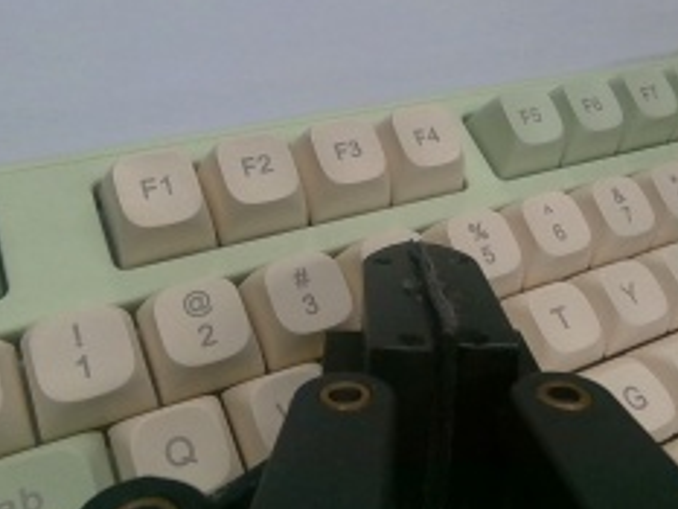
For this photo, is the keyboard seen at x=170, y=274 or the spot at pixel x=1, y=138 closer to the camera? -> keyboard seen at x=170, y=274
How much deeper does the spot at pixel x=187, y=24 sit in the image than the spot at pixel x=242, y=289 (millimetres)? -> 89
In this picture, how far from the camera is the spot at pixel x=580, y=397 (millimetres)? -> 71
